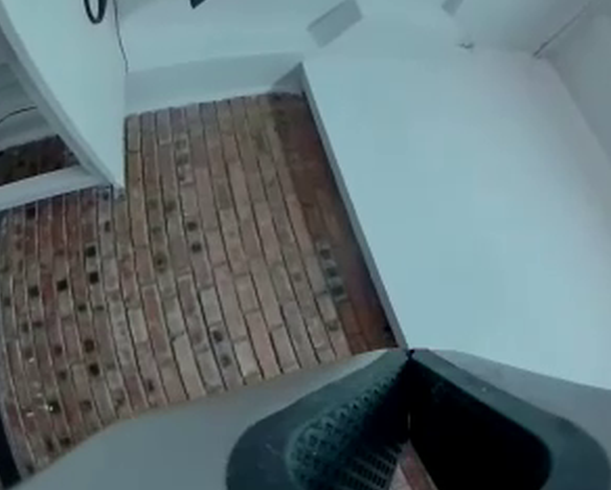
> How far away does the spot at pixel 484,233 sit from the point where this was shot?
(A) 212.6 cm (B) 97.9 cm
B
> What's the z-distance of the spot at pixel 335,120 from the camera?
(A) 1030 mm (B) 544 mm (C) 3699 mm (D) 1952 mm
A
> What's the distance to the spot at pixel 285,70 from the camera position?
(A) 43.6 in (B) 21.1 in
A
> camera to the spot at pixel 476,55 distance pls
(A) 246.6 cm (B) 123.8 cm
B
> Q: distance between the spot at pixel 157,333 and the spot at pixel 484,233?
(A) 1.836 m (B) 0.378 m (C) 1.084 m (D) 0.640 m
C
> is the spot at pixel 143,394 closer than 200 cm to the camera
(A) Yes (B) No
A
